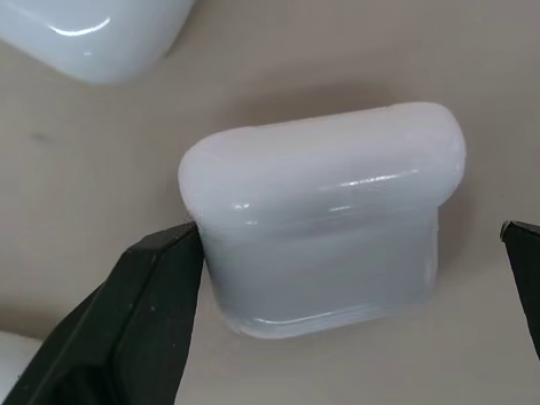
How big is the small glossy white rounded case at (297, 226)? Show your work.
Actual span ≈ 4.5 cm
Edge pixels: (203, 241), (438, 206)
Apparent span = √((438 - 203)² + (241 - 206)²) = 238 px
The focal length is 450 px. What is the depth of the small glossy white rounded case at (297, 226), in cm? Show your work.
Depth = focal length · actual span / apparent span = 450 · 4.5 / 238 = 8.5 cm
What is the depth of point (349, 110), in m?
0.088
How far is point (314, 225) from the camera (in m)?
0.083
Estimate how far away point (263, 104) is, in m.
0.086
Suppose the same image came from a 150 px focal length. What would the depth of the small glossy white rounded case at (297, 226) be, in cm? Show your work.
Depth = focal length · actual span / apparent span = 150 · 4.5 / 238 = 2.8 cm
